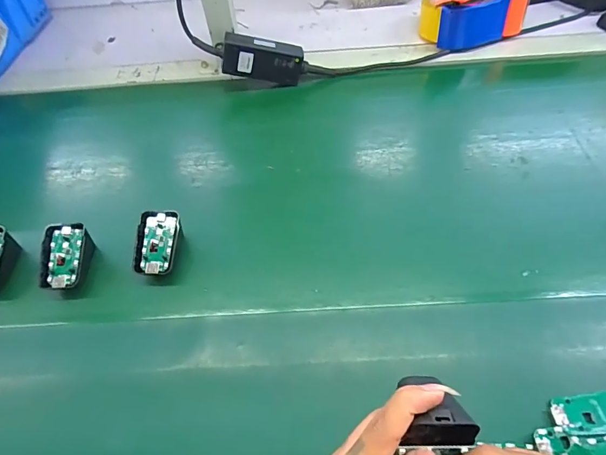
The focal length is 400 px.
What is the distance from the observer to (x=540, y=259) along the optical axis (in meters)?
0.42

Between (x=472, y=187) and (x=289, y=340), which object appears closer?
(x=289, y=340)

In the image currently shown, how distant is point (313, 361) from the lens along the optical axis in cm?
35.3

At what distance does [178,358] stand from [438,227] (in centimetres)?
31.1

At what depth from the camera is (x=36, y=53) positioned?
711 millimetres

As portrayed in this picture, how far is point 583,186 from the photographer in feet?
1.56

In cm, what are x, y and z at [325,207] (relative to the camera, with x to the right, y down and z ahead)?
(2.7, -2.3, 47.2)

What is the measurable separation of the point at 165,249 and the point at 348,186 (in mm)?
226

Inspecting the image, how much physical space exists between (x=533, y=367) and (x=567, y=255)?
15.0 centimetres

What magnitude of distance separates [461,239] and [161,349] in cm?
33.6

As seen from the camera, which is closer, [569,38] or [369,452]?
[369,452]

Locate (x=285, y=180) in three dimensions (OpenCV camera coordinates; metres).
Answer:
(-0.022, -0.059, 0.495)

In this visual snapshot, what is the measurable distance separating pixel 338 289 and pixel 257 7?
61.3 centimetres

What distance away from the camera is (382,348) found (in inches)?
14.23

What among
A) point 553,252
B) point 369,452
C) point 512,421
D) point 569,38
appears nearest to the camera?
point 369,452

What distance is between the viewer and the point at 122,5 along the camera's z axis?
2.684 ft

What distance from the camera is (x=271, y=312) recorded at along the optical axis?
0.39m

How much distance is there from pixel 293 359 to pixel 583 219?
36.5 cm

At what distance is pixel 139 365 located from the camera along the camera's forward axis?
1.173ft

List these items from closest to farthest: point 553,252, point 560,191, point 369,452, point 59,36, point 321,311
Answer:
point 369,452 → point 321,311 → point 553,252 → point 560,191 → point 59,36

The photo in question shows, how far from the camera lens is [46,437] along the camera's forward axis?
329 mm

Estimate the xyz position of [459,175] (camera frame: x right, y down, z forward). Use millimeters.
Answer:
(191, -64, 483)

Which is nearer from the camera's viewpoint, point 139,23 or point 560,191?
point 560,191
